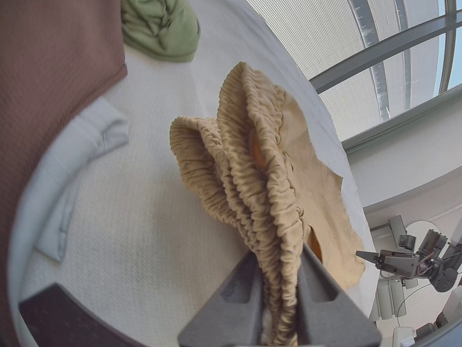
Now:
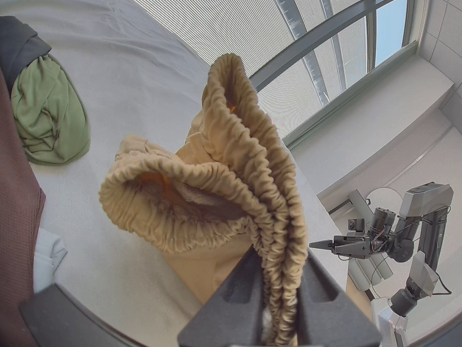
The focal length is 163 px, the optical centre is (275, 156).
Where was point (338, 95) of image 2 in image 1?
[401, 113]
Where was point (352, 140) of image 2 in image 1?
[407, 163]
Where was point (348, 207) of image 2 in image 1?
[387, 231]
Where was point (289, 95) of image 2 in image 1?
[354, 101]
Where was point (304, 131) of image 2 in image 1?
[360, 142]
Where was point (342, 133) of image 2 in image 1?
[399, 153]
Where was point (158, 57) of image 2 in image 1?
[250, 27]
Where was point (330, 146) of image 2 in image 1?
[384, 163]
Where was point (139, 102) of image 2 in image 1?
[240, 50]
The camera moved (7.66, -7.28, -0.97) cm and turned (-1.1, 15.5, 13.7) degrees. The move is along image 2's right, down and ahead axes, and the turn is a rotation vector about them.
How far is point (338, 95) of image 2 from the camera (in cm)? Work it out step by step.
Same point in image 1: (401, 113)
Lens distortion: too large to triangulate
Estimated depth ≈ 205.8 cm
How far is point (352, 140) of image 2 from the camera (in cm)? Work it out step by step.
Same point in image 1: (407, 163)
Lens distortion: too large to triangulate
Estimated depth ≈ 202.2 cm
